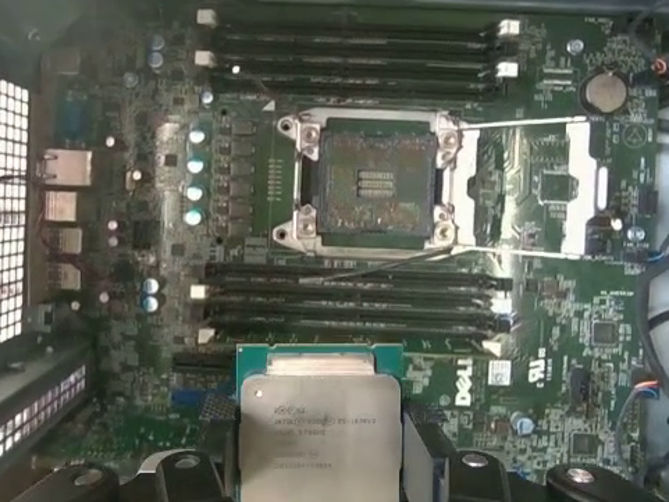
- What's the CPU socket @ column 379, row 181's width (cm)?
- 8.5 centimetres
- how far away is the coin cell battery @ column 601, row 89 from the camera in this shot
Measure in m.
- 0.276 metres
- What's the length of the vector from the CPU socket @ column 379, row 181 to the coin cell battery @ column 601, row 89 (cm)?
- 12.1 centimetres
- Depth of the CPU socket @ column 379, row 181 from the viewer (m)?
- 0.283 metres
